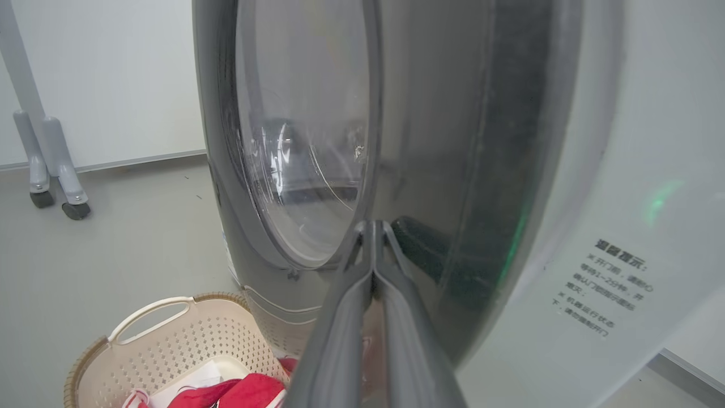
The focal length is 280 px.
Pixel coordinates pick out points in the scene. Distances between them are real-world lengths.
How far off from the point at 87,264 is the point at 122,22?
665mm

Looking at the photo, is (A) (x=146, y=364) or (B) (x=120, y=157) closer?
(A) (x=146, y=364)

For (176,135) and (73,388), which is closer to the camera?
(73,388)

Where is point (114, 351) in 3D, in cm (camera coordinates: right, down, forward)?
(-31.1, 15.8, 33.8)

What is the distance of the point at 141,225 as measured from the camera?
76.6cm

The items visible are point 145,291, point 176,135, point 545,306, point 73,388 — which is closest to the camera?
point 545,306

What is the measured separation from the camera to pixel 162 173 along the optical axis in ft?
3.519

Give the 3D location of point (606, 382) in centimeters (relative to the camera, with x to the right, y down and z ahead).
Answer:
(12.9, 8.3, 13.9)

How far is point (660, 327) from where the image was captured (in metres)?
0.118

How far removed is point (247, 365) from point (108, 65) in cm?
91.9

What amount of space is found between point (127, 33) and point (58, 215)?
0.546 meters

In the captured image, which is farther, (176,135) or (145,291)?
(176,135)

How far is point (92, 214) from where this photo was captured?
0.771m

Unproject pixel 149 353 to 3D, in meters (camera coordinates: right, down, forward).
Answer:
(-0.295, 0.179, 0.378)

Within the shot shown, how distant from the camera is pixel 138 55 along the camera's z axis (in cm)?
78.7

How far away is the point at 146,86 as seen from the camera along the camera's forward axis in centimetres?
83.2

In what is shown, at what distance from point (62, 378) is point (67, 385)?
0.648ft

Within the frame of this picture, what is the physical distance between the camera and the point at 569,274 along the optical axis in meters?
0.135

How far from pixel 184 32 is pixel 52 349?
35.57 inches

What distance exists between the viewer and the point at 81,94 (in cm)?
74.0

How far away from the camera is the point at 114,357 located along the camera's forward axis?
33.9 cm

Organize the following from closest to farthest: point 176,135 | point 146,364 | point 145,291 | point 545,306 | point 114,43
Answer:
point 545,306
point 146,364
point 145,291
point 114,43
point 176,135

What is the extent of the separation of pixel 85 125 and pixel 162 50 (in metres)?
0.315
